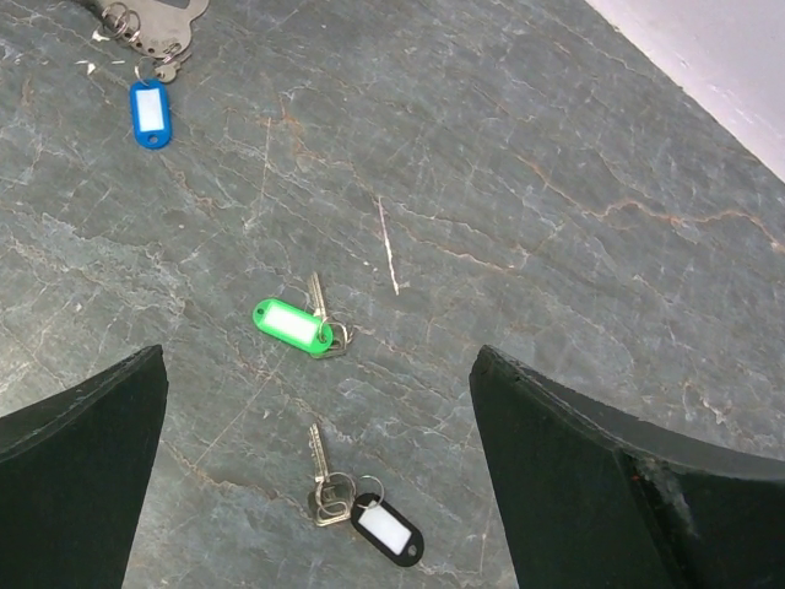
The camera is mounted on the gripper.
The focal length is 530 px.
1. After rotating the picture a whole turn, is the blue-tagged key located at (151, 113) on the right or left of the black-tagged key located at (385, 528)?
left
2. If the arm swaps the places of the black-tagged key located at (385, 528) and the blue-tagged key located at (151, 113), which way does the blue-tagged key located at (151, 113) travel in the image, left or right?
right
